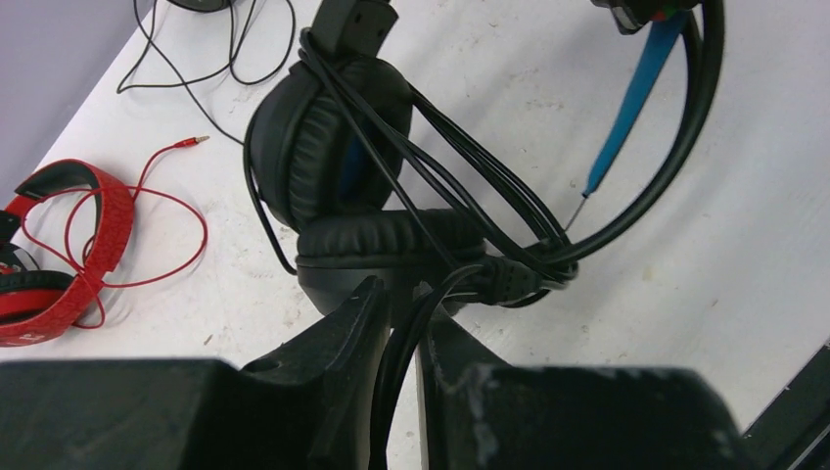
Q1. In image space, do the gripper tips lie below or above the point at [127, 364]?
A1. above

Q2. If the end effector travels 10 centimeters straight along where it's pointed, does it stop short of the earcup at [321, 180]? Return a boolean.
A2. false

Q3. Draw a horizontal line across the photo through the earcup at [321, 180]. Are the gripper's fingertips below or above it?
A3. below

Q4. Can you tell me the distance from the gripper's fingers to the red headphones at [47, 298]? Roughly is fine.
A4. approximately 17 inches

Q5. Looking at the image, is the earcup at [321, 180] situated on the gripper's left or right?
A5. left

